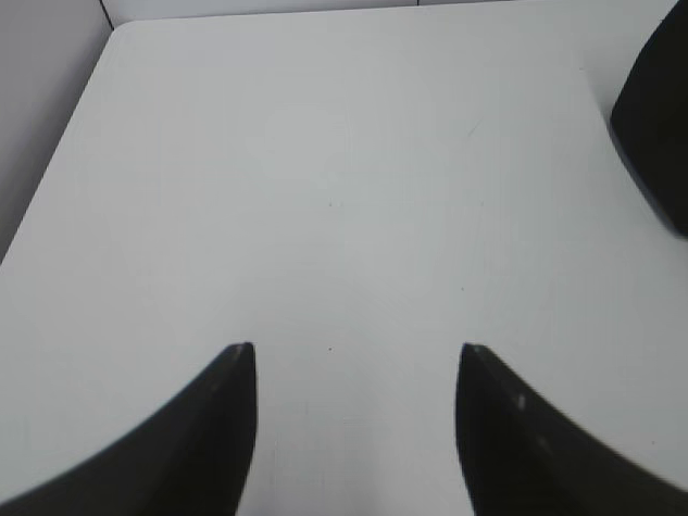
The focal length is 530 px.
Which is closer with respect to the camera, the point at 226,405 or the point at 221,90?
the point at 226,405

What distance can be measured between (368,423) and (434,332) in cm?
8.2

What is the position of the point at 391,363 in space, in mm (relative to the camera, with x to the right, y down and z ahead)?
(34, 74, 380)

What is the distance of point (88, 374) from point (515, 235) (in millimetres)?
345

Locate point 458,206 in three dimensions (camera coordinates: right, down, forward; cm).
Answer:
(10.0, -4.5, 46.9)

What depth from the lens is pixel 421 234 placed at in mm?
452

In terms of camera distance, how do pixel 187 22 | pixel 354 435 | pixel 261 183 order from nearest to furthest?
pixel 354 435
pixel 261 183
pixel 187 22

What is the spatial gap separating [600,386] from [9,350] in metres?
0.42

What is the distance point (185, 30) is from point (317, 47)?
0.585 feet

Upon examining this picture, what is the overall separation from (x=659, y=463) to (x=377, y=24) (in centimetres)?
55.8

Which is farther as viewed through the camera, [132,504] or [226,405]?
[226,405]

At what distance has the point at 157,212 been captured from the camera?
18.97 inches

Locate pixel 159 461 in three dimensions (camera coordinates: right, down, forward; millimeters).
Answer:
(-25, 28, 75)

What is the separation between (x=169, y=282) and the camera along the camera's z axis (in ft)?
1.42

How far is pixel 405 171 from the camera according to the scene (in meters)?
0.50

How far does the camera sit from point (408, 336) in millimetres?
392

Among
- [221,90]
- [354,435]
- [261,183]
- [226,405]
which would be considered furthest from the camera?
[221,90]

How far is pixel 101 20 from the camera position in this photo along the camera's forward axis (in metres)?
0.69

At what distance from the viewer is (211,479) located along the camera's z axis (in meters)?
0.09

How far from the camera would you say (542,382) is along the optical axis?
36.5cm

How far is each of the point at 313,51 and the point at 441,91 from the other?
0.554 ft

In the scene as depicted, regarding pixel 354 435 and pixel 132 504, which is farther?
pixel 354 435

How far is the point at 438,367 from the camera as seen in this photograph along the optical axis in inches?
14.79
